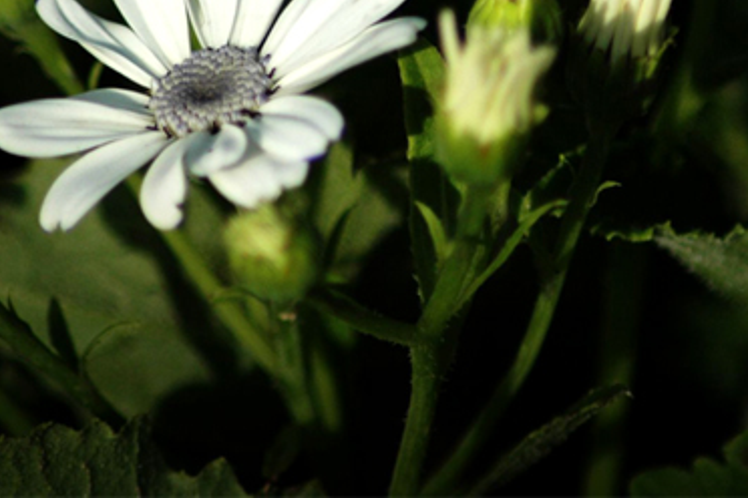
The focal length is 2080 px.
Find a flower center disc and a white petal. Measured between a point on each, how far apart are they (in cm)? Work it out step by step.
Flower center disc: at (212, 91), depth: about 20.7 cm
White petal: at (69, 123), depth: about 20.0 cm
Gap across the image: about 1.3 cm
Depth gap = 20.7 - 20.0 = 0.7 cm
Straight-line distance = sqrt(gap across the image^2 + depth gap^2) = sqrt(1.3^2 + 0.7^2) = 1.5 cm
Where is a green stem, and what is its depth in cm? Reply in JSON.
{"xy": [535, 316], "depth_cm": 21.1}
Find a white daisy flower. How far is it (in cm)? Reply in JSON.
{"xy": [210, 61], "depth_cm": 21.2}
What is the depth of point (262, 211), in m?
0.191
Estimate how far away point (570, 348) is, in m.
0.247
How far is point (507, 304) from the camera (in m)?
0.241
